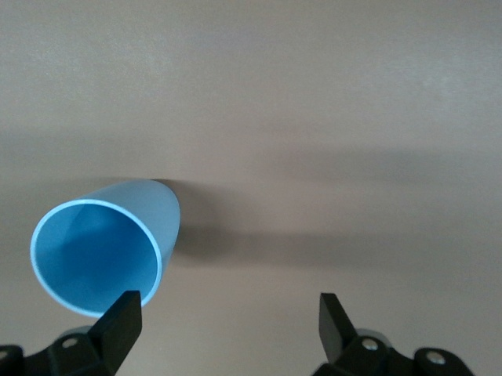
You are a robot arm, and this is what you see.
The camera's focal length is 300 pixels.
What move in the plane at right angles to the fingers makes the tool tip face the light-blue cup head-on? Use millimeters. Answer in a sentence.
To center the light-blue cup on the tool axis, the gripper moves 109 millimetres to the left and 5 millimetres up.
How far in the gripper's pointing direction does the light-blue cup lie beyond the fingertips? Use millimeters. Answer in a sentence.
Along where the gripper points, the separation between its tips and the light-blue cup is 82 millimetres.
